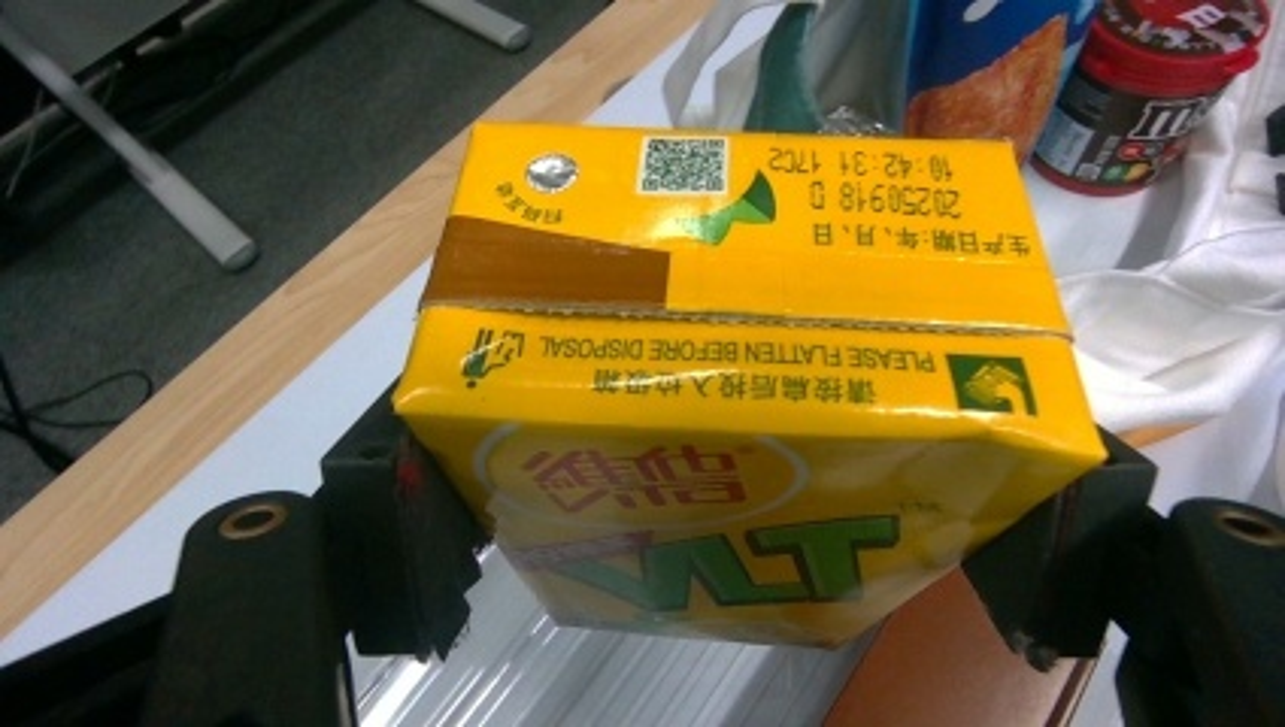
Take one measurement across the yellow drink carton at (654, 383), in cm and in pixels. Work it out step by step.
Physical size ≈ 7.0 cm
Endpoints: (402, 374), (1086, 401)
Size in pixels = √((1086 - 402)² + (401 - 374)²) = 685 px
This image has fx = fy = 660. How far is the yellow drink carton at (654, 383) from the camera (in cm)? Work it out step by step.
Distance from the camera = focal length · physical size / size in pixels = 660 · 7.0 / 685 = 6.7 cm
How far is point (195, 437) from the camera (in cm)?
34.2
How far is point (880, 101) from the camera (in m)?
0.215
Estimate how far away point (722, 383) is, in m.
0.067
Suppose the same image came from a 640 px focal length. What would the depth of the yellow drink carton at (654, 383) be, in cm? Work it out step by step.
Distance from the camera = focal length · physical size / size in pixels = 640 · 7.0 / 685 = 6.5 cm
